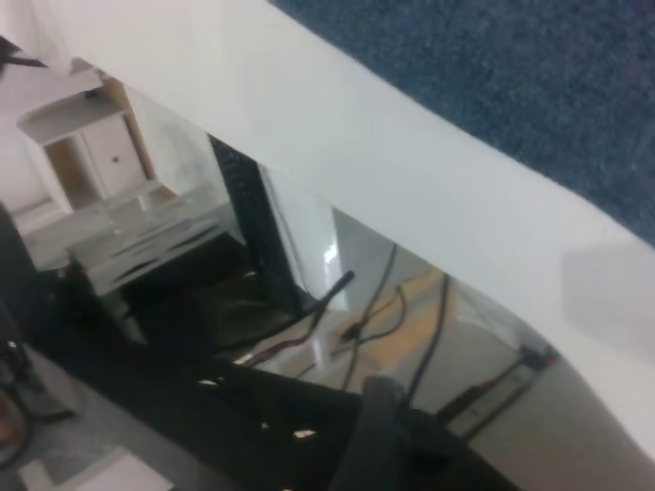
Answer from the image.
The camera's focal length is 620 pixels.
distance from camera to the point at (208, 395):
0.41 m.
the point at (267, 246) / the point at (562, 181) distance:
1.00 m.
the point at (599, 365) z distance from camera:
0.15 m.
which farther the point at (270, 278) vs the point at (430, 225):
The point at (270, 278).
measured depth of the point at (562, 181):
0.13 m.
3D dist the point at (599, 365) to the point at (430, 225):
0.06 m.
